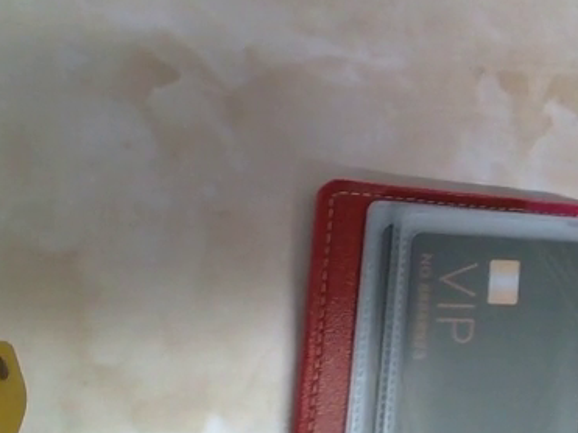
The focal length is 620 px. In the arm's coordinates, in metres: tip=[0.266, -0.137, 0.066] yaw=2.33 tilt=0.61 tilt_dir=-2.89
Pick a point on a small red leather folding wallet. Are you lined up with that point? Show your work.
Small red leather folding wallet: pixel (482, 326)
Spot straight below the gripper: (251, 311)
Gap right in the picture ≈ 0.062 m
Gap up in the picture ≈ -0.006 m
Picture right, in the arm's axes = (cos(yaw), sin(yaw)) = (cos(2.33), sin(2.33)) = (-0.688, 0.725)
Picture up, in the arm's axes = (-sin(yaw), cos(yaw)) = (-0.725, -0.688)
Move = gap right · picture right + gap up · picture up = 0.062 · (-0.688, 0.725) + (-0.006) · (-0.725, -0.688) = (-0.038, 0.049) m
Goal = tip + move = (0.266, -0.137) + (-0.038, 0.049) = (0.228, -0.088) m
Length of the move = √((-0.038)² + 0.049²) = 0.062 m
Lined up (within 0.02 m)? 0.062 ≥ 0.02, so no
